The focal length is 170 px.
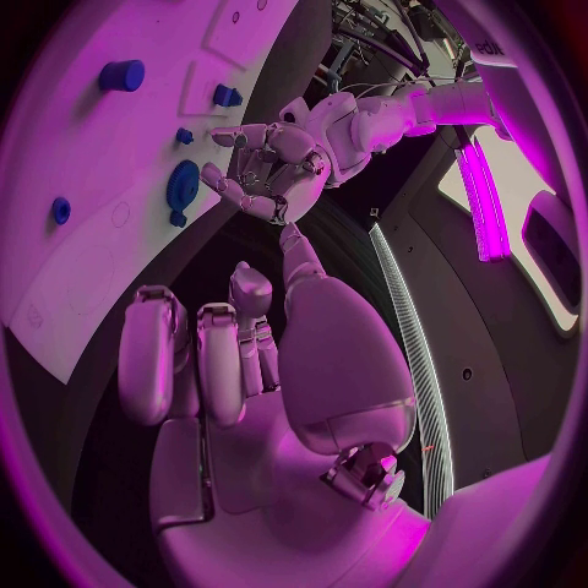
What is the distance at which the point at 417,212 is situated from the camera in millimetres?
1932

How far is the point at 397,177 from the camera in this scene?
224.8 centimetres

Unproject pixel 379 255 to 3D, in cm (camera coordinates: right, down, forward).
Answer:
(149.4, -50.6, 248.6)

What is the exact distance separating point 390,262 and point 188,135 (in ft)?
8.783

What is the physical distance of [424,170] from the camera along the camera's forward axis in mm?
1789

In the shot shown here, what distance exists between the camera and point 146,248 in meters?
0.171

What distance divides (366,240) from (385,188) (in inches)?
35.29

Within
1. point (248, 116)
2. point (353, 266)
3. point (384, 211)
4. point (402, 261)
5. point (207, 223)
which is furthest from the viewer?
point (384, 211)

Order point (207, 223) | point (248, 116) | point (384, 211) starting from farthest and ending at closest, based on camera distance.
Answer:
point (384, 211), point (207, 223), point (248, 116)

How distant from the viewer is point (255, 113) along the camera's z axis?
0.272 metres

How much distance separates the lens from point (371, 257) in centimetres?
223.1

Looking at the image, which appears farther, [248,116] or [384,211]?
[384,211]

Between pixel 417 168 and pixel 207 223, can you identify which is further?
pixel 417 168

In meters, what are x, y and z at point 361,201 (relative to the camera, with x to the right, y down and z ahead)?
(1.282, -1.305, 2.585)

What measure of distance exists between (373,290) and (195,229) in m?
1.744

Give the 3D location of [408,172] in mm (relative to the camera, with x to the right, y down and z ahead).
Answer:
(2112, -1726, 2165)

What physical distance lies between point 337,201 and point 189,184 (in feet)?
9.343

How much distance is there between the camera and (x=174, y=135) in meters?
0.127

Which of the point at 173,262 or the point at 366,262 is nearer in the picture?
the point at 173,262

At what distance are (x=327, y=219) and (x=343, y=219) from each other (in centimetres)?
57.4

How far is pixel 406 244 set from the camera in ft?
6.671

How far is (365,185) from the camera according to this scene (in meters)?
2.434

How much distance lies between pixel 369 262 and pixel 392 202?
4.613 ft
